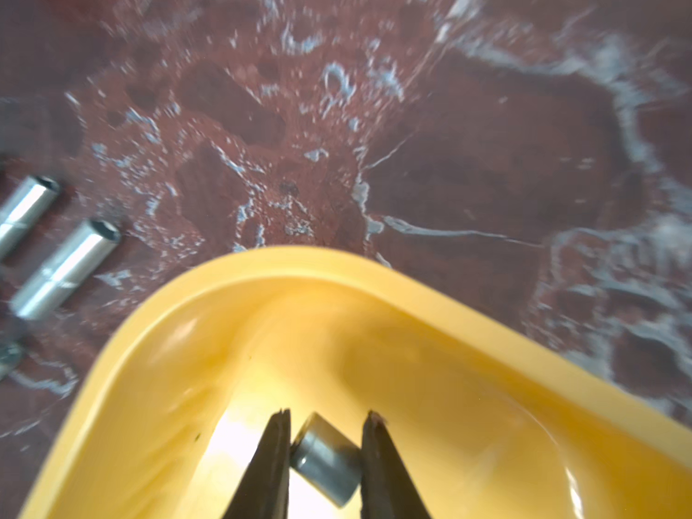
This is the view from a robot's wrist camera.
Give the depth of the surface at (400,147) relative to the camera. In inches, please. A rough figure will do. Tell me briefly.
The surface at (400,147) sits 5 inches from the camera.

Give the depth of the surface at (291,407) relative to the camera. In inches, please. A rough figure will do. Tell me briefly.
The surface at (291,407) sits 5 inches from the camera.

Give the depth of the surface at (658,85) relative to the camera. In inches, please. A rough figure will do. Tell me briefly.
The surface at (658,85) sits 5 inches from the camera.

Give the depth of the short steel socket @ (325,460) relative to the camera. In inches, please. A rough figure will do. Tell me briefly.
The short steel socket @ (325,460) sits 4 inches from the camera.

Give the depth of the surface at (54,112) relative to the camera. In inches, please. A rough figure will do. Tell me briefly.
The surface at (54,112) sits 5 inches from the camera.

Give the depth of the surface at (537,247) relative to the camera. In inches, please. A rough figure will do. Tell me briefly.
The surface at (537,247) sits 5 inches from the camera.

